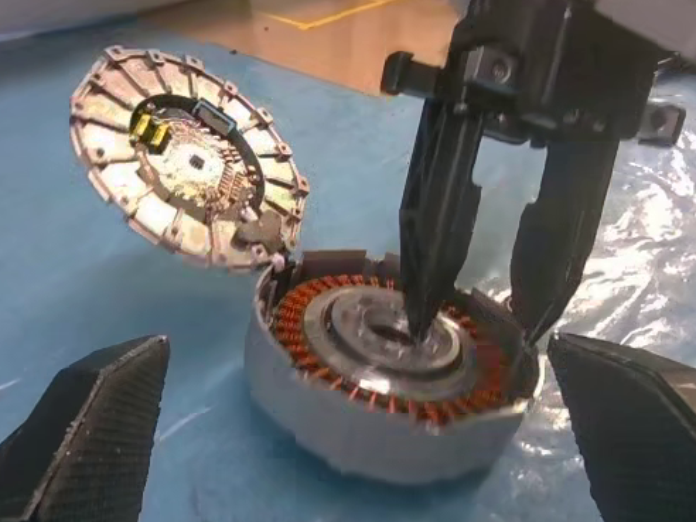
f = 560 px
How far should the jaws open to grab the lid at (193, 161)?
9.4 centimeters.
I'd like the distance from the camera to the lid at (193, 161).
20.8 centimeters.
